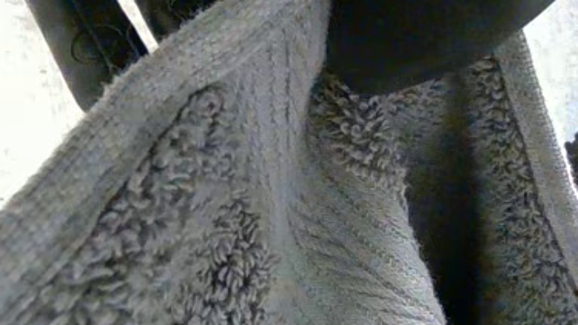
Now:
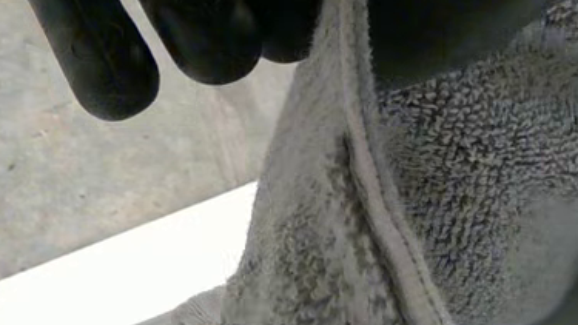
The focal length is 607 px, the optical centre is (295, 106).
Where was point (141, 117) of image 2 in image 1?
out of view
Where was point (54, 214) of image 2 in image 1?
out of view
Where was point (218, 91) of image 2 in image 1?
hidden
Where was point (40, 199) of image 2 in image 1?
out of view
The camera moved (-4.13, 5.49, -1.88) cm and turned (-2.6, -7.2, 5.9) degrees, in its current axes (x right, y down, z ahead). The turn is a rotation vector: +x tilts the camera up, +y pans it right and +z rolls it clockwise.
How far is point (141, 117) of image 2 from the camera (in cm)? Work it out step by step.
Match in image 1: out of view, so can't triangulate
Depth ≈ 62.8 cm
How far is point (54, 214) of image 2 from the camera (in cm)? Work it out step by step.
Match in image 1: out of view, so can't triangulate
Depth ≈ 59.2 cm
